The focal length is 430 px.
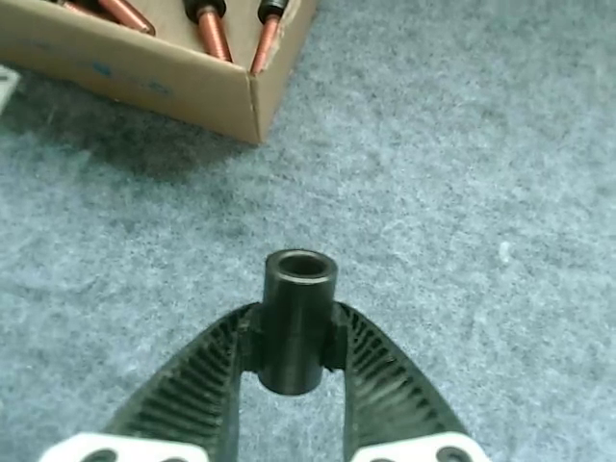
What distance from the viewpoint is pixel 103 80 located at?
17.4cm

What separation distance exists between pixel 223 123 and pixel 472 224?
0.367ft

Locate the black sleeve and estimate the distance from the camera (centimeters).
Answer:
[297,323], 10.8 centimeters

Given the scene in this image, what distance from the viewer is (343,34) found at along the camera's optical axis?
20.4 cm

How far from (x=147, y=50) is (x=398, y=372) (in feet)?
0.412

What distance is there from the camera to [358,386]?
3.64 inches

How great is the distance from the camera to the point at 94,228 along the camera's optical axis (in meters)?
0.174

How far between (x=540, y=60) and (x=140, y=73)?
7.03 inches

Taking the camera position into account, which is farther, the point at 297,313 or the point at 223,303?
the point at 223,303

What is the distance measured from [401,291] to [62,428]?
5.34 inches

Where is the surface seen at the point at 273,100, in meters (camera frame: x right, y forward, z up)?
(-0.019, 0.177, 0.053)

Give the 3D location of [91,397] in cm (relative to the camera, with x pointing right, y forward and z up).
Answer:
(-8.3, 15.9, -6.1)

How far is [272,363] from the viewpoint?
0.372 feet

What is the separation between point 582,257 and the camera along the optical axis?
18.5cm

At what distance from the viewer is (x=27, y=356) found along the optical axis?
0.161m

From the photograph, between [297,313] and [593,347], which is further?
[593,347]

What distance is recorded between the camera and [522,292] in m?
0.179
